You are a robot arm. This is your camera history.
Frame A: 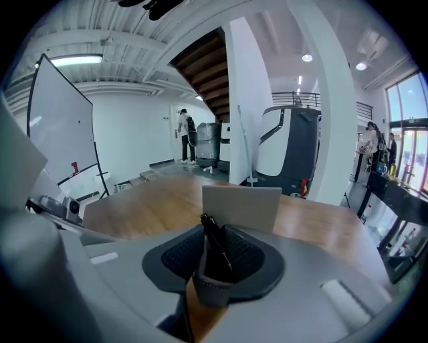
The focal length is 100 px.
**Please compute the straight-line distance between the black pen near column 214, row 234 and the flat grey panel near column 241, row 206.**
1.8 in

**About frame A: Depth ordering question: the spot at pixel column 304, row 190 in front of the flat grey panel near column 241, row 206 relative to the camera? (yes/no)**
no

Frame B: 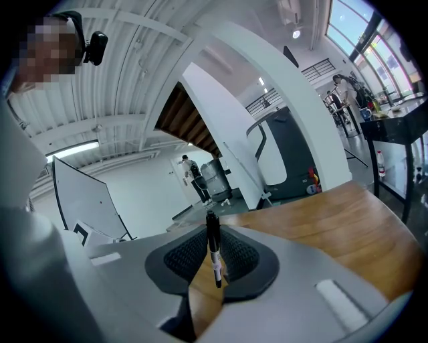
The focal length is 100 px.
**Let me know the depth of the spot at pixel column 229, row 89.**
195.8 in

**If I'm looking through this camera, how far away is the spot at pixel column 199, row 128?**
96.6 in

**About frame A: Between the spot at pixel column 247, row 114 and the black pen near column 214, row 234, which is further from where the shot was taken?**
the spot at pixel column 247, row 114

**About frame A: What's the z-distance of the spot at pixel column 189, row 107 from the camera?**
136.6 in

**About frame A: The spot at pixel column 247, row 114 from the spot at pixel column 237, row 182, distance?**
33.2 in

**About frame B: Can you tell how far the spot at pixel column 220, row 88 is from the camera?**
91.2 in

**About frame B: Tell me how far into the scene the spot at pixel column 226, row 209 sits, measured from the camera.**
74.9 in

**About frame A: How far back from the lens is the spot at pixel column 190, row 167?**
101.9 in

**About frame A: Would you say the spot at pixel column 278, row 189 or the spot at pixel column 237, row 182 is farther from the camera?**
the spot at pixel column 237, row 182

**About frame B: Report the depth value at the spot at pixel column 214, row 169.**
97.0 in

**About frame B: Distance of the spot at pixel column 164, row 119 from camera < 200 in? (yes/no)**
yes

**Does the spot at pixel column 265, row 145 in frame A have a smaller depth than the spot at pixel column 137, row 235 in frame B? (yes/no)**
yes

